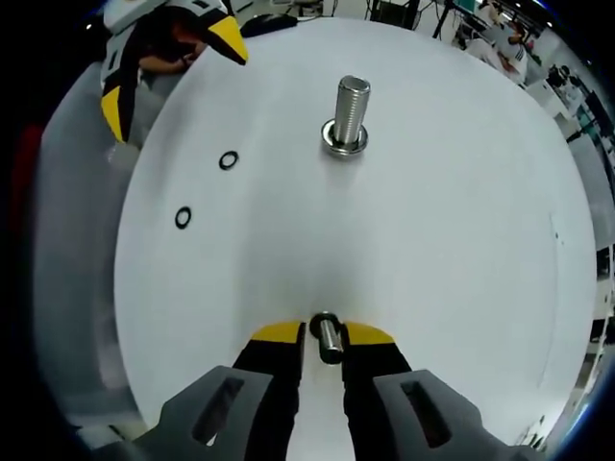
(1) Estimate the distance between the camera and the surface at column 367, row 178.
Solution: Approx. 14.9 cm
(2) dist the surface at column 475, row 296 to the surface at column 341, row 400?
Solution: Approx. 13.6 cm
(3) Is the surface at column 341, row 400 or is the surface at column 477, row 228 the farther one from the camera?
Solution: The surface at column 477, row 228
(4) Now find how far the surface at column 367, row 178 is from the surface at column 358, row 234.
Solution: Approx. 4.5 cm
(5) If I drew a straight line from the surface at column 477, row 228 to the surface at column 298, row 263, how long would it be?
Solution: Approx. 15.8 cm
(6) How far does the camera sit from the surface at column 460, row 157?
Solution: Approx. 15.5 cm
